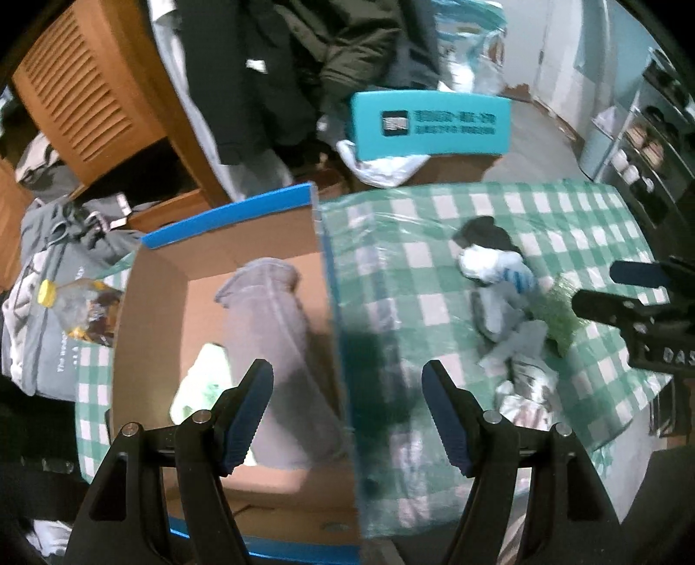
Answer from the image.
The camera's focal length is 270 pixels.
**Question:** Find the depth of pixel <541, 414>.
**Answer:** Approx. 7.7 inches.

**Question:** Find the depth of pixel <213, 370>.
**Answer:** Approx. 10.3 inches.

**Question:** Find the depth of pixel <536, 148>.
**Answer:** Approx. 36.6 inches.

**Question:** Find the depth of pixel <313, 381>.
**Answer:** Approx. 9.3 inches.

**Question:** Find the depth of pixel <192, 300>.
**Answer:** Approx. 13.0 inches.

**Question:** Find the depth of pixel <249, 172>.
**Answer:** Approx. 25.5 inches.

